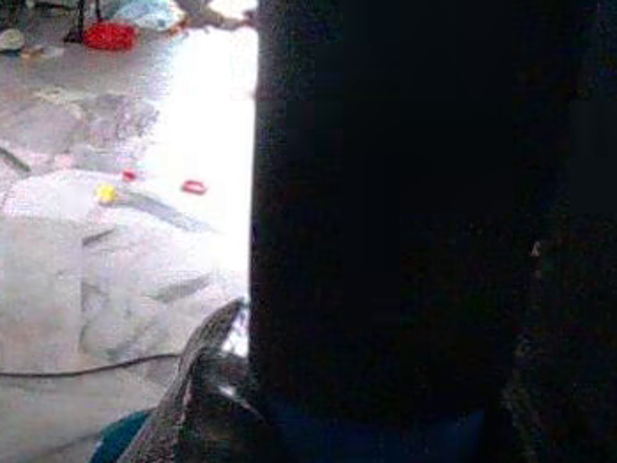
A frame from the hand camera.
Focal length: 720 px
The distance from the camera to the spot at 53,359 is 127.4 centimetres.
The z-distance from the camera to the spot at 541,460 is 6.3 centimetres.
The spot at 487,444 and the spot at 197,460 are 2.8 centimetres apart.
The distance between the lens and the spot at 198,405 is 6.6 centimetres.
